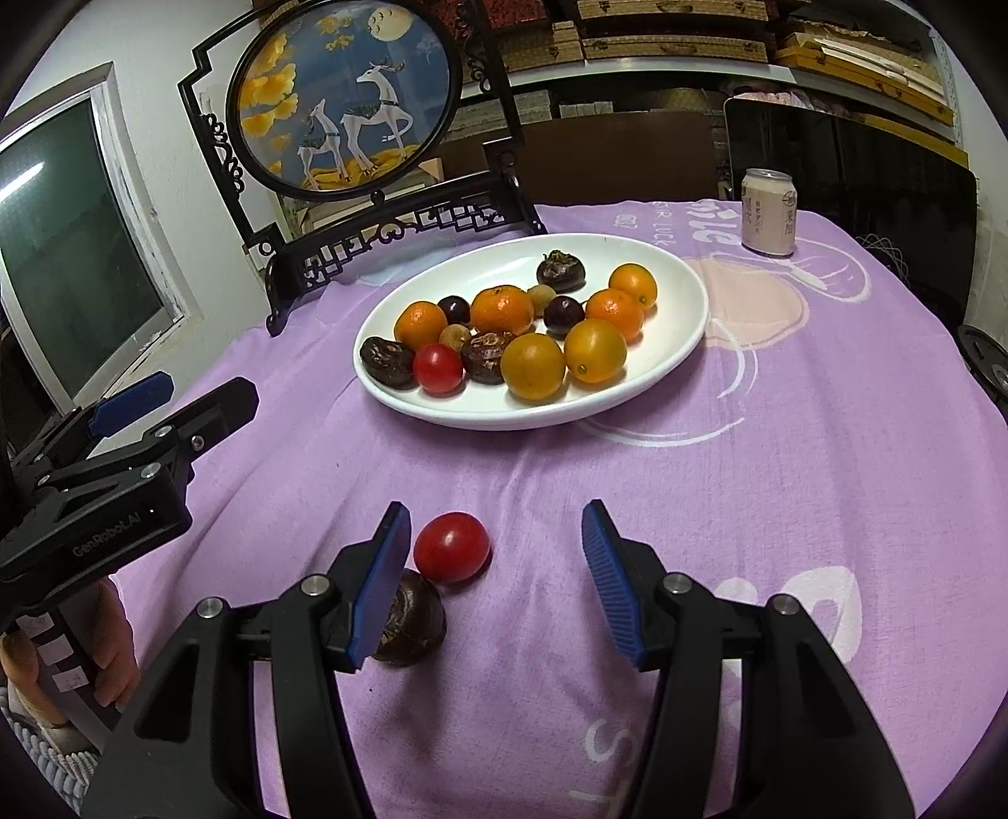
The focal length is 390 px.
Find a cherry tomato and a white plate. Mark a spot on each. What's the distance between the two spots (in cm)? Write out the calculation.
Cherry tomato: pixel (435, 365), depth ≈ 23.2 cm
White plate: pixel (677, 322), depth ≈ 23.6 cm
Gap across the image ≈ 16.1 cm
Depth gap = 23.6 - 23.2 = 0.4 cm
Straight-line distance = sqrt(gap across the image^2 + depth gap^2) = sqrt(16.1^2 + 0.4^2) = 16.1 cm
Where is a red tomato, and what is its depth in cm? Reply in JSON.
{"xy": [453, 544], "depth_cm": 14.9}
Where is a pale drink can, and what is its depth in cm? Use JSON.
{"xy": [768, 191], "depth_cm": 27.1}
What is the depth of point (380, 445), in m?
0.24
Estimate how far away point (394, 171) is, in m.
0.41
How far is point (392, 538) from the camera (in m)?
0.10
